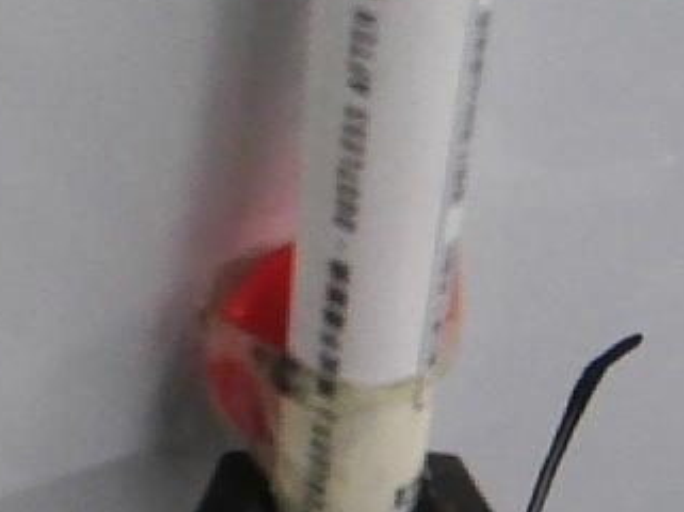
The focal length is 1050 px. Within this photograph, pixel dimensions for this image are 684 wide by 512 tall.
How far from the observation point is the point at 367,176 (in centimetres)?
8.2

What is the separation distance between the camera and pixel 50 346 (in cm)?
11.5

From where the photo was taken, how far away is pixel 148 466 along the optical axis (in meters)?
0.13

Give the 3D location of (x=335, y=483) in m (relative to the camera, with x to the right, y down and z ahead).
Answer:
(-0.001, 0.020, 0.095)

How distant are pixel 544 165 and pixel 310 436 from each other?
6.1cm

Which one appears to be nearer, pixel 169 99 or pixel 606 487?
pixel 169 99

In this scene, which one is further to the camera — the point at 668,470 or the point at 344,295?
the point at 668,470

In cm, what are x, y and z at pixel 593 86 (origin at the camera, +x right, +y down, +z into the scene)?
(3.3, -2.2, 13.6)

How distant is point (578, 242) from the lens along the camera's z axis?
0.497ft

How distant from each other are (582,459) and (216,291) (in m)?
0.09

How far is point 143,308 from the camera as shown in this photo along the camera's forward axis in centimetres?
11.7

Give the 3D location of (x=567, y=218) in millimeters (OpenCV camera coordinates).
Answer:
(32, -5, 148)

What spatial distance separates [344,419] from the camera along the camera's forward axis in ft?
0.30

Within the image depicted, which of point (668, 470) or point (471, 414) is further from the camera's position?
point (668, 470)

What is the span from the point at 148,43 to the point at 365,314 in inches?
1.37

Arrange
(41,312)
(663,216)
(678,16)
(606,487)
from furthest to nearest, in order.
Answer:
1. (606,487)
2. (663,216)
3. (678,16)
4. (41,312)

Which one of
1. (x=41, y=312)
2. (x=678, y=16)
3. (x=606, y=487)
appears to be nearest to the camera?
(x=41, y=312)

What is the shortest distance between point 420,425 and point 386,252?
0.76 inches

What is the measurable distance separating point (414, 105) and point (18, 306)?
0.171ft

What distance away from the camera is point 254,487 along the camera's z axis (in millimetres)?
103

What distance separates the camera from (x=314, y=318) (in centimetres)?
9.0

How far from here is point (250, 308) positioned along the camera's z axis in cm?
10.8
